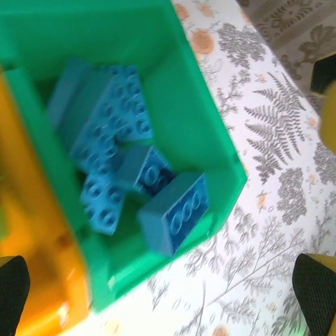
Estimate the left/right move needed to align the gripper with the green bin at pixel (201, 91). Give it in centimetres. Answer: Approximately 3.0 cm right.
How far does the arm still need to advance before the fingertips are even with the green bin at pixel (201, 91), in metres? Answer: Looks like 0.120 m.
